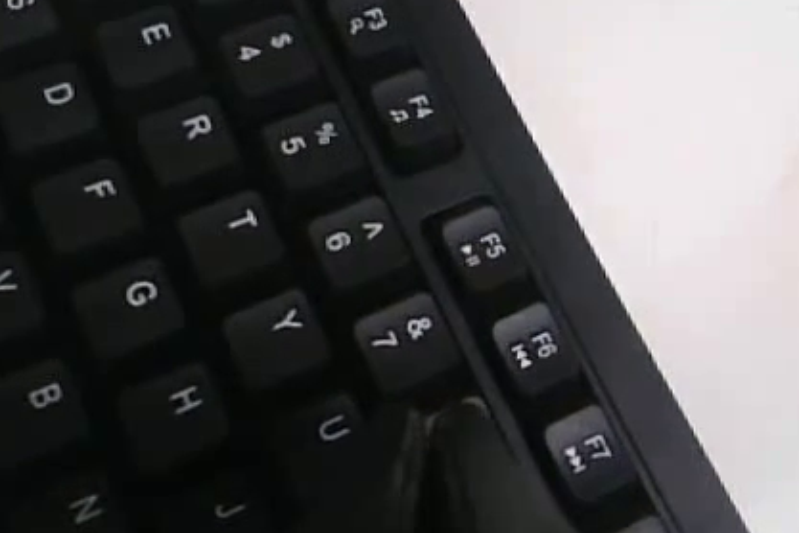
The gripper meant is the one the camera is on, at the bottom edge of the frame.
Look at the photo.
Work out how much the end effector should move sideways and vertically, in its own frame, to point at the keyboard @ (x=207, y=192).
left by 3.5 cm, up by 2.8 cm
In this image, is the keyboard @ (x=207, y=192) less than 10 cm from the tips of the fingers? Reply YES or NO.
YES
